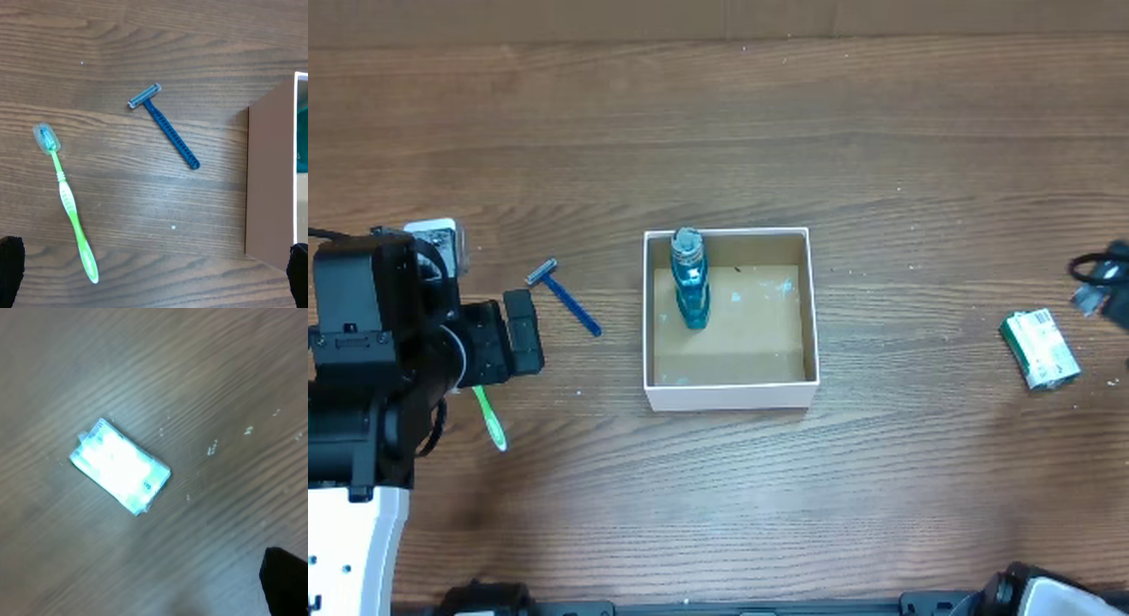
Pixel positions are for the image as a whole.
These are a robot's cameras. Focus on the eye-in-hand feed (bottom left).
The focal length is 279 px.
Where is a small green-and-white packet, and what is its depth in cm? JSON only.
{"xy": [120, 468], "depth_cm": 26.6}
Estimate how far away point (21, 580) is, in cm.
31.8
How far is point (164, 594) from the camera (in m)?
0.302
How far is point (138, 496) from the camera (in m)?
0.274
